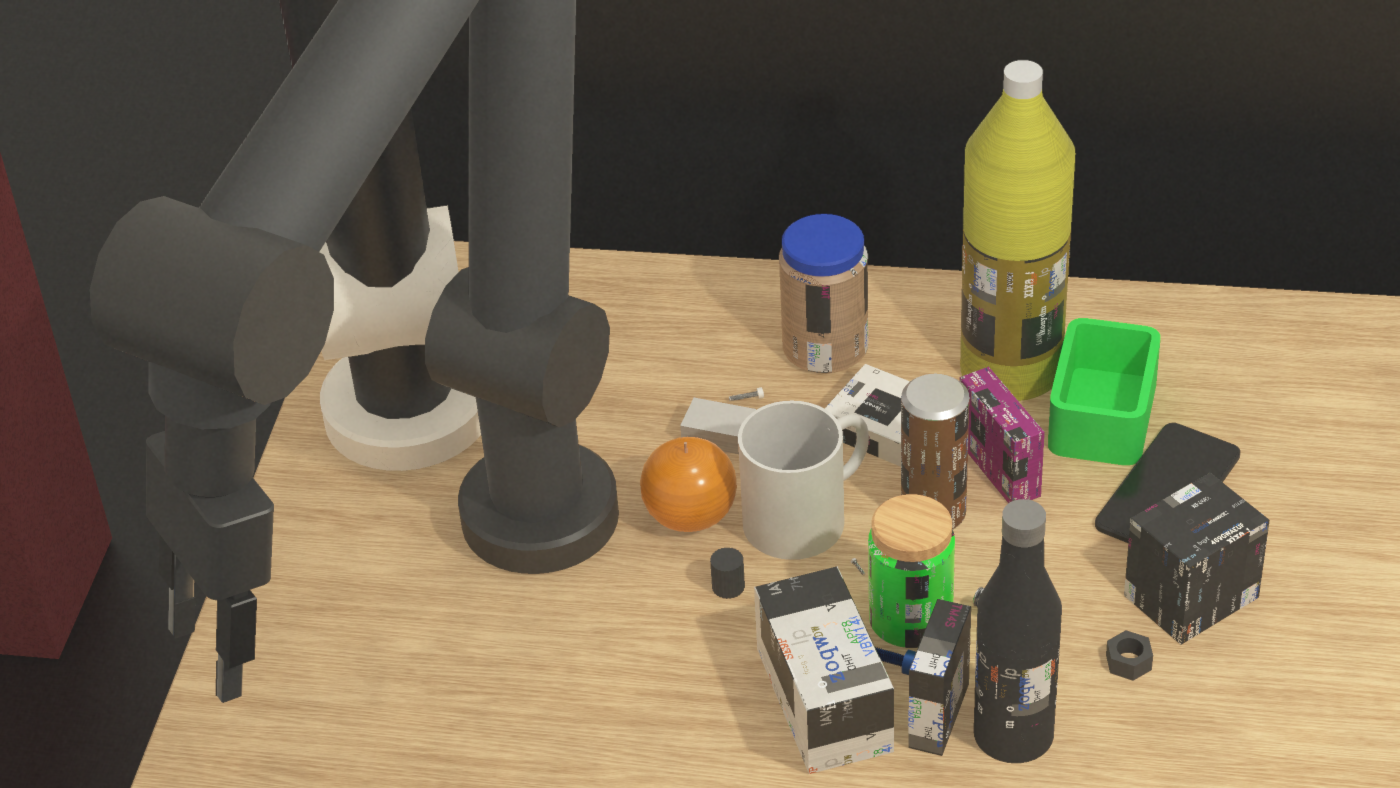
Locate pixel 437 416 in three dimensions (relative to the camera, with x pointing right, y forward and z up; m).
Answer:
(-0.221, 2.181, -0.019)

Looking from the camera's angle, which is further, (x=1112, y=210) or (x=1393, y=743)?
(x=1112, y=210)

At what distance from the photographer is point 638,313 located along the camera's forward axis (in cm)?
232.0

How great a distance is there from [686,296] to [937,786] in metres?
0.598

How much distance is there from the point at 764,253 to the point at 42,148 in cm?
188.9

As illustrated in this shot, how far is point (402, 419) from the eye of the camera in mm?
2180

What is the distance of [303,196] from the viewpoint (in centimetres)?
156.9

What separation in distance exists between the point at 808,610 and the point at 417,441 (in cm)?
40.3

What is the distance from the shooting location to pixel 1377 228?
2.478 meters

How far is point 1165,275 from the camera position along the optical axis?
2.556 m

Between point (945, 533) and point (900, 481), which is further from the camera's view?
point (900, 481)

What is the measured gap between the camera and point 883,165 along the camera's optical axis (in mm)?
2517

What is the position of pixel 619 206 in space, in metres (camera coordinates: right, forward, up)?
(-0.081, 2.602, 0.188)

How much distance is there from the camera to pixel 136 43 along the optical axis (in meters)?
4.328

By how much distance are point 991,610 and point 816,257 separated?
1.454ft

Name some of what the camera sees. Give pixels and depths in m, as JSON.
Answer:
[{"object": "bolt", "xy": [897, 658], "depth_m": 1.985}, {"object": "bottle", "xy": [1018, 644], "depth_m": 1.833}]

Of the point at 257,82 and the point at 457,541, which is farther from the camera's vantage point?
the point at 257,82

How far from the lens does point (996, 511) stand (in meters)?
2.114
